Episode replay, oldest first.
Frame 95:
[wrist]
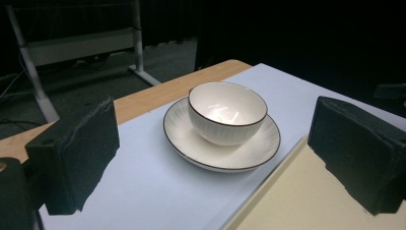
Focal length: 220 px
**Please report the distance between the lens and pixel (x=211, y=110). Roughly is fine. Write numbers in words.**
thirty-six centimetres

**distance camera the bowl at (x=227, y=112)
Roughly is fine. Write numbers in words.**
thirty-seven centimetres

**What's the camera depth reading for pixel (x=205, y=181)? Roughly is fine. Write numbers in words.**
twenty-nine centimetres

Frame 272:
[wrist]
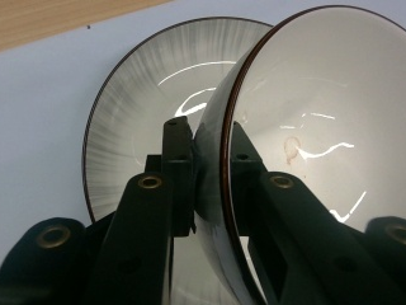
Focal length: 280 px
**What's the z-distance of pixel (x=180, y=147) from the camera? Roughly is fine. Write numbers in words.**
nine centimetres

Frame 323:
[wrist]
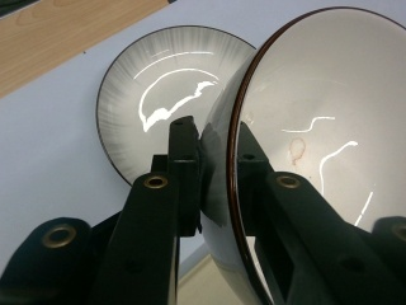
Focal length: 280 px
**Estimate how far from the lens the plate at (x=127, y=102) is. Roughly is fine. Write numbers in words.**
twenty-six centimetres

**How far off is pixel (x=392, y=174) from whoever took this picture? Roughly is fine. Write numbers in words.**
twelve centimetres

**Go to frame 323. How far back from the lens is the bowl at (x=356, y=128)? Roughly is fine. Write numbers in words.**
thirteen centimetres

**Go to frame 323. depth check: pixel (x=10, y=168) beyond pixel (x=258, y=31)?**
nope

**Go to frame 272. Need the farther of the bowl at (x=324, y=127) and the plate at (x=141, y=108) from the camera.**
the plate

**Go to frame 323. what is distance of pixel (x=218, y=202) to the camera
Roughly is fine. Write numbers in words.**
eight centimetres

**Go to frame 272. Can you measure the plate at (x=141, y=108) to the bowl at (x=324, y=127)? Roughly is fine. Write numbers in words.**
ten centimetres

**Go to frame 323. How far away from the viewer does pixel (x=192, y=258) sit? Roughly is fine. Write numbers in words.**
twenty-four centimetres

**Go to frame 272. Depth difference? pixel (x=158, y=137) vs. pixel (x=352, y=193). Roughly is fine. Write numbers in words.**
five centimetres

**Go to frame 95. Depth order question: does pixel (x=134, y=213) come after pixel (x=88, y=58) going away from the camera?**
nope

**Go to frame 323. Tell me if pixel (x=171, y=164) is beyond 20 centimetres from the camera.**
nope

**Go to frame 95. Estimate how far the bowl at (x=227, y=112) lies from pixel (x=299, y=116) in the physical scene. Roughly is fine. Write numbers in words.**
eighteen centimetres

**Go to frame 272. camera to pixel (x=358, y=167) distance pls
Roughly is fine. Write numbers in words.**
twelve centimetres

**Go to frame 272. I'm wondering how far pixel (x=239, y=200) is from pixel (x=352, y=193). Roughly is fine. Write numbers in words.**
seven centimetres

